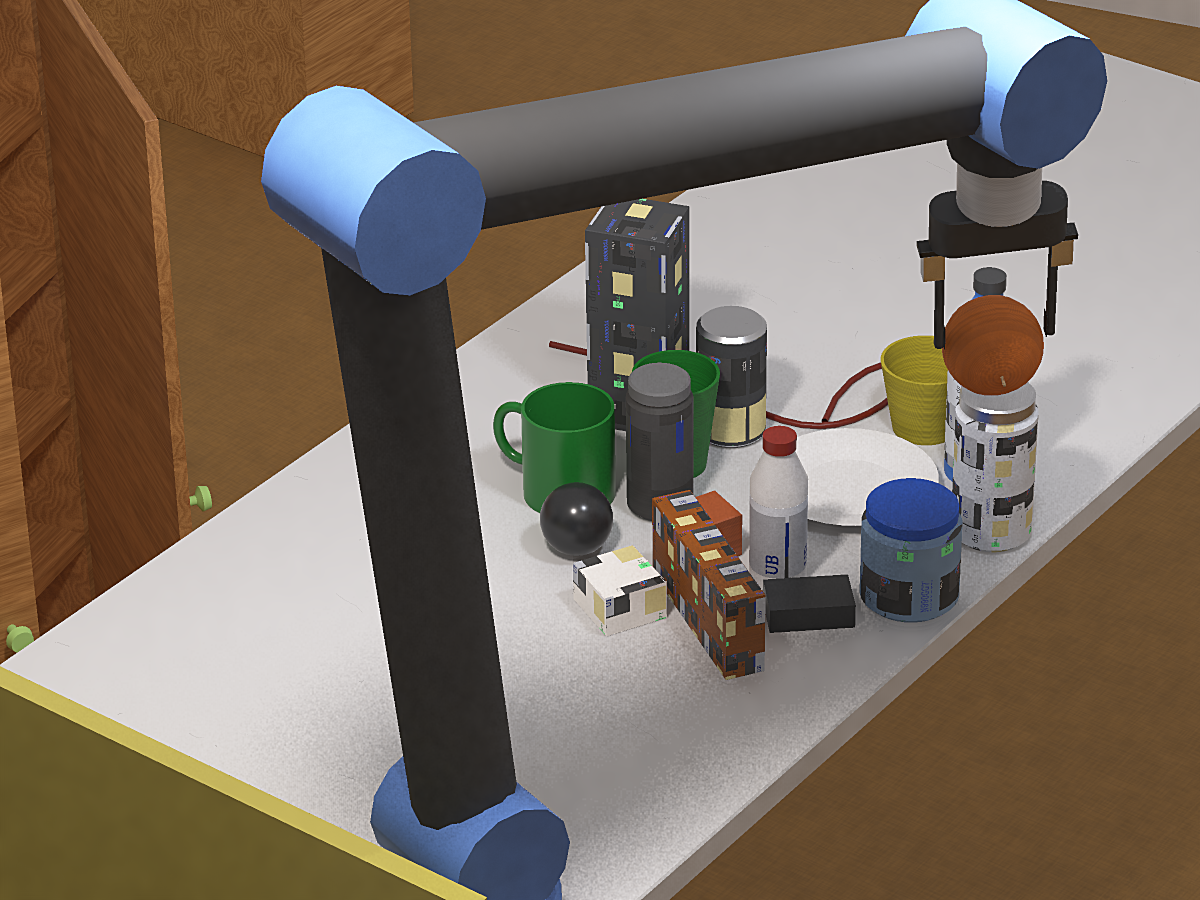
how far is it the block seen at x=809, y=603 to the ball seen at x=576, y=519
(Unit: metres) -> 0.2 m
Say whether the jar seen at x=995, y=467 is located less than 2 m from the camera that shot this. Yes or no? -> no
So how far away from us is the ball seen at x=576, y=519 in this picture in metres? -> 3.6 m
